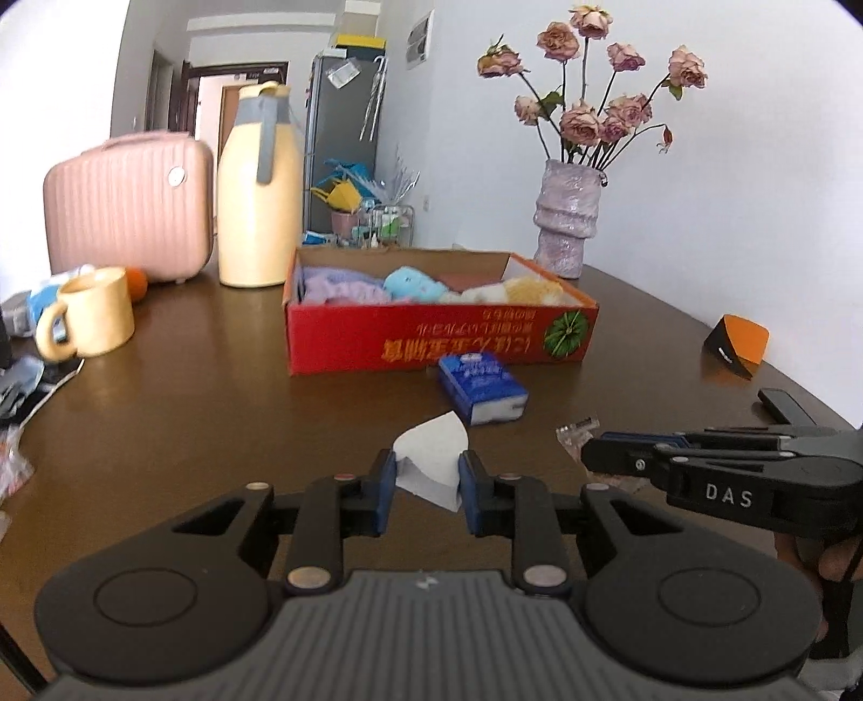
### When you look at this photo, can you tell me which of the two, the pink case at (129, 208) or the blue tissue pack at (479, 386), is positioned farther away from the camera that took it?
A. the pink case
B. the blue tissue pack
A

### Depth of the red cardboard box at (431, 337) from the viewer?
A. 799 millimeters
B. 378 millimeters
B

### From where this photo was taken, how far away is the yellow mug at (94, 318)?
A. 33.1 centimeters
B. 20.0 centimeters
A

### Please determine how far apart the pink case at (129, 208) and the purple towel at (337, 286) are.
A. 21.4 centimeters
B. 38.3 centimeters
B

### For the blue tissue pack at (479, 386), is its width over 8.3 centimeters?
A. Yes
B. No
B

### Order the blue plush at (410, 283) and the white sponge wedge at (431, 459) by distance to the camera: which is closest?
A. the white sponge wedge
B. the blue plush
A

